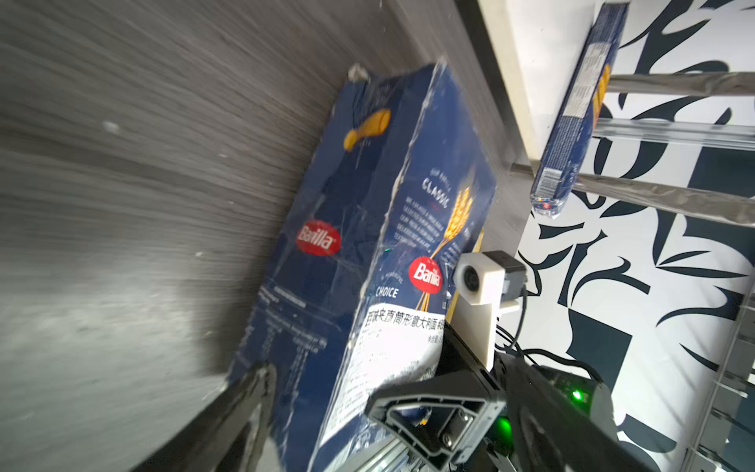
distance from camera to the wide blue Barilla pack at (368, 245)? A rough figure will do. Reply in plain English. The range from the camera to the wide blue Barilla pack at (368, 245) is 13 centimeters.
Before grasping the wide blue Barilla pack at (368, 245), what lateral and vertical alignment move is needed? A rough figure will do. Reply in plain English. The end effector points straight at the wide blue Barilla pack at (368, 245) after shifting 1 centimeter left and 2 centimeters up.
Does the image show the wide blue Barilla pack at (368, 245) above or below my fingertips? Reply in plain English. The wide blue Barilla pack at (368, 245) appears above the fingertips in the image.
